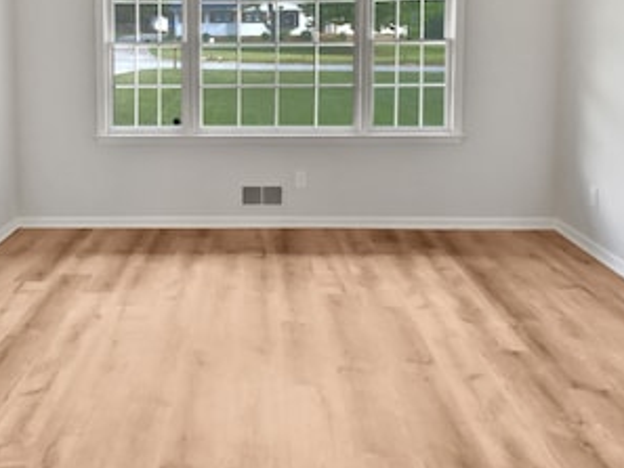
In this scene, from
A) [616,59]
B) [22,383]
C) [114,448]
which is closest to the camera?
[114,448]

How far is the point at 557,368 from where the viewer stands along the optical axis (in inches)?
146

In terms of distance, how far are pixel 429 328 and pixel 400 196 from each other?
2.11 m

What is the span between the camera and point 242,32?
595 centimetres

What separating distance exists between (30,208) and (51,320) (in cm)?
214

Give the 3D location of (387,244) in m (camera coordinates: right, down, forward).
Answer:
(0.53, 0.06, 5.78)

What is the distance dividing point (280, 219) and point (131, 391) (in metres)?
2.94

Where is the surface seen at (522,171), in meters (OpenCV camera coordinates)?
(1.57, -0.48, 6.13)

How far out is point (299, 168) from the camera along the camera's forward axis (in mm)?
6111

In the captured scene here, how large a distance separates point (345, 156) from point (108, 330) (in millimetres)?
2608

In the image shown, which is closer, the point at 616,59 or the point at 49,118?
the point at 616,59

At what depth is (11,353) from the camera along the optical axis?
12.4 ft

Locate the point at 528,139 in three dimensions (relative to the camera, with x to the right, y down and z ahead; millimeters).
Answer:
(1610, -716, 6077)

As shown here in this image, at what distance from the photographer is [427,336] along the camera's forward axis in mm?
4078

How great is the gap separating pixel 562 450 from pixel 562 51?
12.2 ft

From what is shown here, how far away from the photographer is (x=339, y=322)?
4261 mm

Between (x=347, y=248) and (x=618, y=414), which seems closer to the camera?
(x=618, y=414)

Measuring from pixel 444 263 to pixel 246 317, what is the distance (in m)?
1.60

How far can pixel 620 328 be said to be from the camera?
13.8 feet

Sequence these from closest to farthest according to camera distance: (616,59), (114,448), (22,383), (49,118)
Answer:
1. (114,448)
2. (22,383)
3. (616,59)
4. (49,118)

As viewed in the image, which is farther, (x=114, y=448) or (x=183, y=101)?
(x=183, y=101)

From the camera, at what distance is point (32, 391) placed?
3.37 m

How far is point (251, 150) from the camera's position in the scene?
19.9 feet
